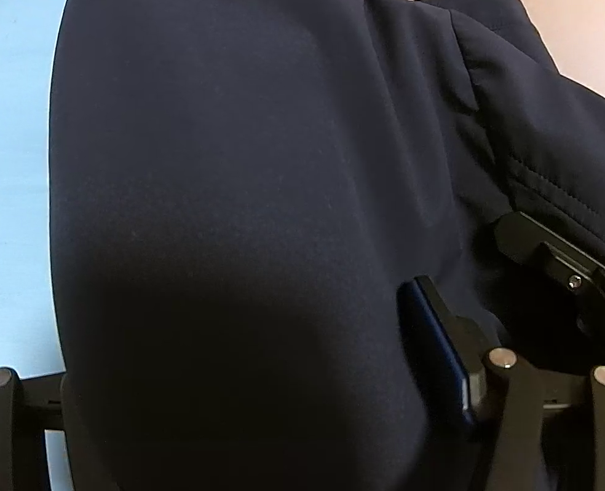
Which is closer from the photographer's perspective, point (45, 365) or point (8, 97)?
point (45, 365)

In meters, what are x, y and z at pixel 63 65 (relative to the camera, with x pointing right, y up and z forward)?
(-0.063, 0.044, 0.076)

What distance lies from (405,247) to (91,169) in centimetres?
9.2

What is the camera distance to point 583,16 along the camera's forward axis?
28.90 inches

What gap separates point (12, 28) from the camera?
0.22 meters

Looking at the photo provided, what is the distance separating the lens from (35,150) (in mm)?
190

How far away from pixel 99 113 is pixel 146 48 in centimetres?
2.1

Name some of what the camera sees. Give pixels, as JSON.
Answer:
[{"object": "large navy garment", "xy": [246, 92]}]

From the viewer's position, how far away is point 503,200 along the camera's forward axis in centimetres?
14.2

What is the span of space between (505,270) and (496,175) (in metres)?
0.04

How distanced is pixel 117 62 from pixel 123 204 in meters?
0.04

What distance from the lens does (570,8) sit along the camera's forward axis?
759 millimetres

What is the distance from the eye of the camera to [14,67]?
20.6cm

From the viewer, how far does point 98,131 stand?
0.234 ft

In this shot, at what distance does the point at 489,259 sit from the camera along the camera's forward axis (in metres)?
0.14

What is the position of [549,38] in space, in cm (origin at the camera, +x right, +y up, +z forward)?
(77.6, 60.9, 85.5)

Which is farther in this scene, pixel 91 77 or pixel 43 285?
pixel 43 285

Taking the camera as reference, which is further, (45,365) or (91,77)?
(45,365)
